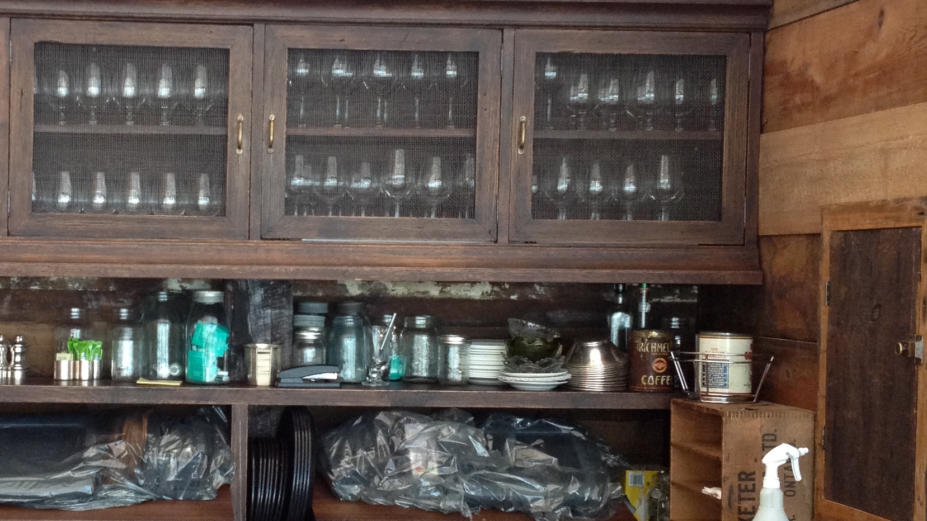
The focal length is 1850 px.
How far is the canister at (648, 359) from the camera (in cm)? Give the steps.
Edge pixels: (650, 328), (650, 389)
True size ≈ 14.5 cm
Apparent size = 389 − 328 = 61 px
Depth = focal length × true size ÷ apparent size = 1850 × 14.5 ÷ 61 = 439.8 cm
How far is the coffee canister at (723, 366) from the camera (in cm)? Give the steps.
Edge pixels: (723, 332), (723, 402)
True size ≈ 15.8 cm
Apparent size = 402 − 332 = 70 px
Depth = focal length × true size ÷ apparent size = 1850 × 15.8 ÷ 70 = 417.6 cm
